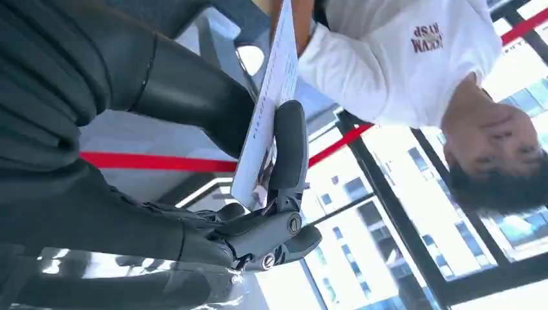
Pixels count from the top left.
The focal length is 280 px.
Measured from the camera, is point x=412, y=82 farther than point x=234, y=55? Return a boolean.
false

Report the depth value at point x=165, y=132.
8.5 ft

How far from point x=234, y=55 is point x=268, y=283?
7.7 ft

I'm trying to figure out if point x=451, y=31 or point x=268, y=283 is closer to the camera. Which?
point x=451, y=31

